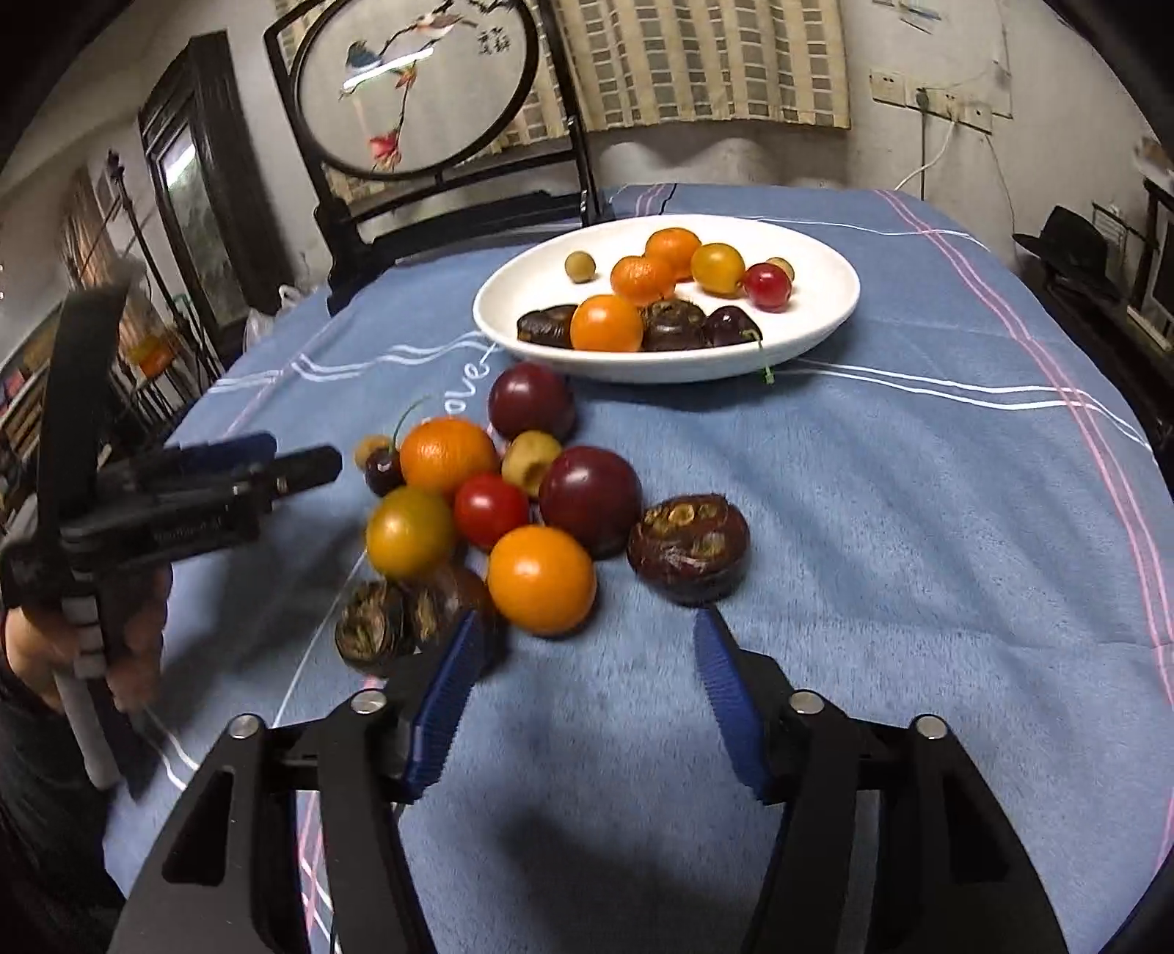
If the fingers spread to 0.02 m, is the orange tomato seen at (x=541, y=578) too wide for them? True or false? true
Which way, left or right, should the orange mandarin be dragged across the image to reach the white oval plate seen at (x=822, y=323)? right
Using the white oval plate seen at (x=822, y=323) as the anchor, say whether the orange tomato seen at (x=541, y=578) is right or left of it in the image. left
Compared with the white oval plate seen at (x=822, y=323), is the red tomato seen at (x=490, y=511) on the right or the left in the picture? left
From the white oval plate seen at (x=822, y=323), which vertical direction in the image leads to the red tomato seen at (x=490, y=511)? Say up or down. down
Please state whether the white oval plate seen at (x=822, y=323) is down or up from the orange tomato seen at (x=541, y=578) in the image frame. up
